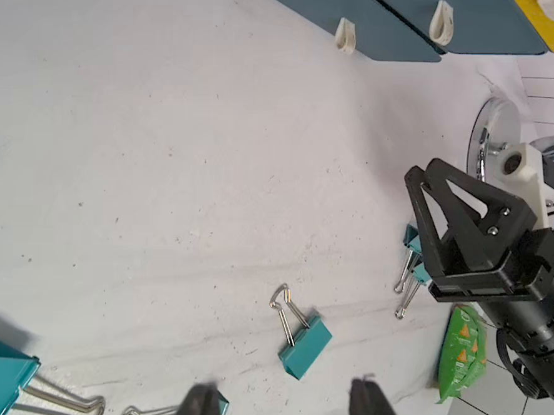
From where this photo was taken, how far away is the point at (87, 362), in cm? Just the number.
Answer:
27.2
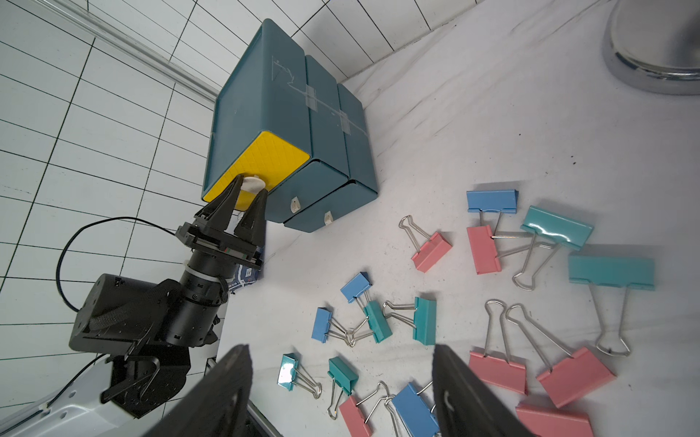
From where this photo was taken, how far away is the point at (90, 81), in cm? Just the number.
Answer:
56.4
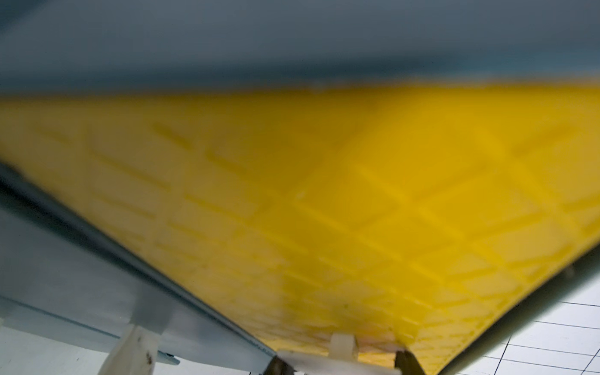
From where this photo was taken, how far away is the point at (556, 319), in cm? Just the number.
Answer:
46.4
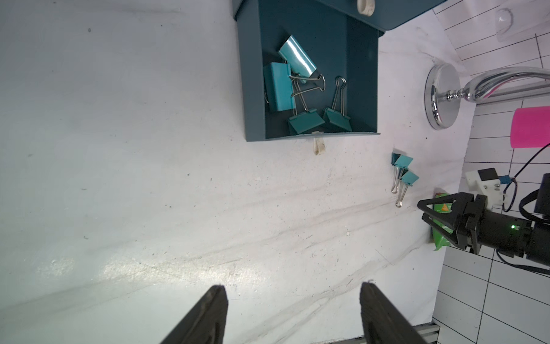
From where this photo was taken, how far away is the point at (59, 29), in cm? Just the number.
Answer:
18.0
